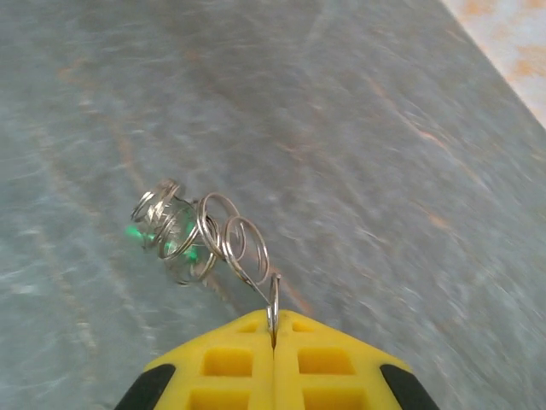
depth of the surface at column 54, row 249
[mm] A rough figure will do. 182 mm or so.
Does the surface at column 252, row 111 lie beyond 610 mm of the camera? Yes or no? No
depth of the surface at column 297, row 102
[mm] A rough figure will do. The depth is 316 mm.
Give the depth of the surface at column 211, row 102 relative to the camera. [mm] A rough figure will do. Approximately 276 mm.
